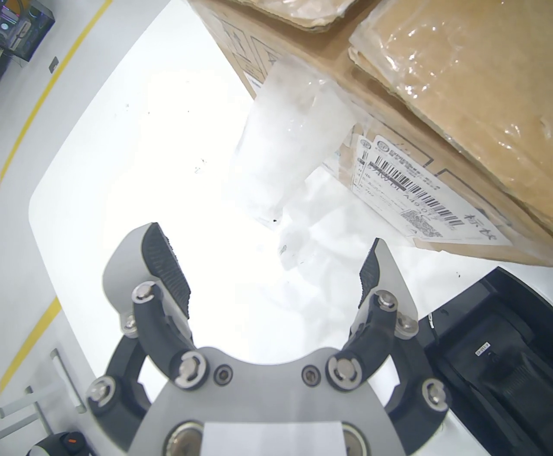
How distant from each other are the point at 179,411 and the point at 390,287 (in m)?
0.087

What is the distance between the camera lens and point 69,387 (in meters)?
1.199

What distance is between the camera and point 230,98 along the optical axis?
0.279 m

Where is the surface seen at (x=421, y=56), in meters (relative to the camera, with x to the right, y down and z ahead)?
(0.051, -0.058, 0.063)

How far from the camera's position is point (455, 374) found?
479 mm

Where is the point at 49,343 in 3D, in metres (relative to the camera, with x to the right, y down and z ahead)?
(-1.548, 0.804, 1.305)

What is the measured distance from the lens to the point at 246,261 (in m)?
0.269

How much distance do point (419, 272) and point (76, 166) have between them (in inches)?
22.50

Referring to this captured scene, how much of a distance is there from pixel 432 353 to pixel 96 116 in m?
0.934

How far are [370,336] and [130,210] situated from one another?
1.221ft

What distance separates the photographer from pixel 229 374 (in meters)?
0.061

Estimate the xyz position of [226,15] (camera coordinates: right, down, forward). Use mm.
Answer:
(-22, -111, 99)

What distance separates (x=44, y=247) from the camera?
1.301 feet

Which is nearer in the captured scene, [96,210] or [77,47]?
[96,210]

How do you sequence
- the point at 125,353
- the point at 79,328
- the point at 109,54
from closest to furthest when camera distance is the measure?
the point at 125,353 < the point at 79,328 < the point at 109,54

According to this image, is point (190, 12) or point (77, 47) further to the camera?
point (77, 47)

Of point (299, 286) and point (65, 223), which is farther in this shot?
point (65, 223)

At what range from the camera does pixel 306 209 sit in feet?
0.815

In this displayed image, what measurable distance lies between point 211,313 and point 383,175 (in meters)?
0.264

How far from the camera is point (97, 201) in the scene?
350mm

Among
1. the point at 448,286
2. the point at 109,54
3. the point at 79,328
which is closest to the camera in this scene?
the point at 448,286

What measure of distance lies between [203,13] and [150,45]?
321mm

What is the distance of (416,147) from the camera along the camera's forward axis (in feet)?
0.263
